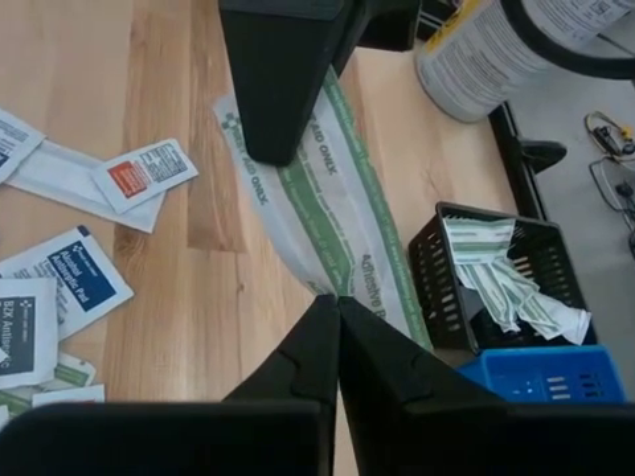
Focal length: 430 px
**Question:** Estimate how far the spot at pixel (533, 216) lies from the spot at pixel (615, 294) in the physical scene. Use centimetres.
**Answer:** 231.8cm.

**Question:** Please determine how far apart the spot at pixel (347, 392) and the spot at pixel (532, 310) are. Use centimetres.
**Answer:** 31.6cm.

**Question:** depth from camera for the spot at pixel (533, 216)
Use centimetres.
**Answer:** 45.7cm.

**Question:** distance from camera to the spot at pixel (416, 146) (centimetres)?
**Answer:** 42.8cm.

